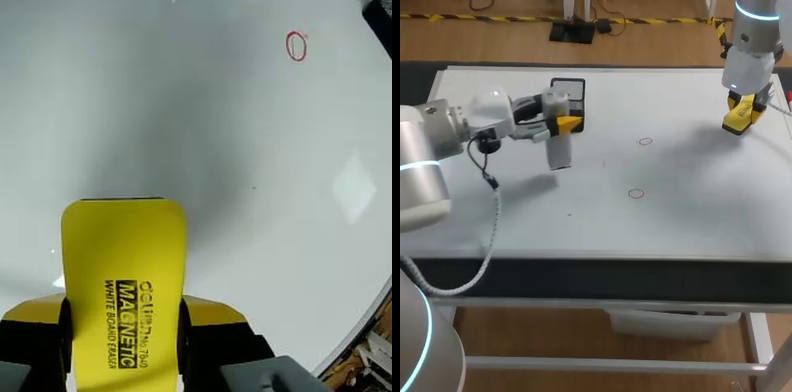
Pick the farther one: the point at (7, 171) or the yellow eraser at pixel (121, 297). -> point at (7, 171)
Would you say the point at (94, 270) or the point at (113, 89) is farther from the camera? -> point at (113, 89)
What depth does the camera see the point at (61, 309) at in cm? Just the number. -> 8
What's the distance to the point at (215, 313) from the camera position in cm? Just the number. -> 9
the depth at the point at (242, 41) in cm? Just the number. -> 17
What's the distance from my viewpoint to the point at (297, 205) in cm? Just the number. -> 19
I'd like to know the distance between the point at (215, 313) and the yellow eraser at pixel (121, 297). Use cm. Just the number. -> 4
